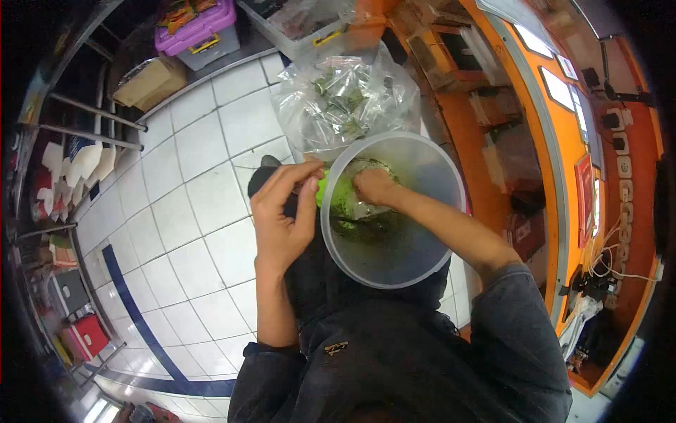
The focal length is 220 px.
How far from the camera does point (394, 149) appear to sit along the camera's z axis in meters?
0.547

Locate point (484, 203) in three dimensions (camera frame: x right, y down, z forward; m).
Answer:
(0.635, -0.031, 0.792)

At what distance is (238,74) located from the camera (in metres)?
0.932

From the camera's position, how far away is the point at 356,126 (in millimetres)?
452

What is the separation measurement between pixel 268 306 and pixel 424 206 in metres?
0.303

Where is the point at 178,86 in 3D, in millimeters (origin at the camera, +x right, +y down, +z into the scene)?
(-857, -660, 771)

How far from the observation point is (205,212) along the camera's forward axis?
0.926m

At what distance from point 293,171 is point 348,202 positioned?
0.340 metres

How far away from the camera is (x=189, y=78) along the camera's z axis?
805mm

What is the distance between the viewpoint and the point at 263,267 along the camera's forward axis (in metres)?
0.256

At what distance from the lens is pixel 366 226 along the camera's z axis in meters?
0.552

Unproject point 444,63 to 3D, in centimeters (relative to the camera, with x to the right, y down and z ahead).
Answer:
(39.4, -55.1, 60.5)

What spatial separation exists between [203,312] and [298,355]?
1006mm

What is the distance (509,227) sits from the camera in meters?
0.794

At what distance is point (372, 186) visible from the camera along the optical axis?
434 millimetres
